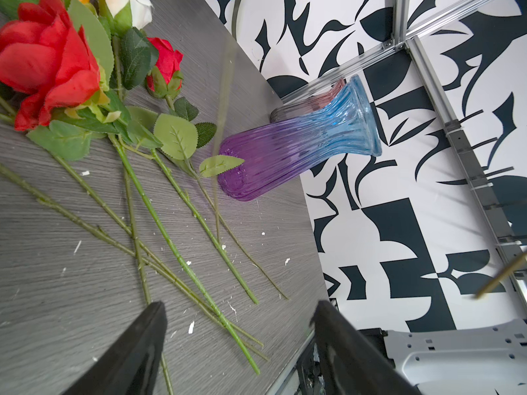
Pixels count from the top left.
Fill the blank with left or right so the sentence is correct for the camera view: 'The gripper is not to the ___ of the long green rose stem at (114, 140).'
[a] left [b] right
[a] left
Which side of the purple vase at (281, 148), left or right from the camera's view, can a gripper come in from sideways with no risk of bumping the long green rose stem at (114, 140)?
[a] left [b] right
[b] right
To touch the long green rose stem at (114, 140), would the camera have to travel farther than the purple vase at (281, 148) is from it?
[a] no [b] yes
[a] no
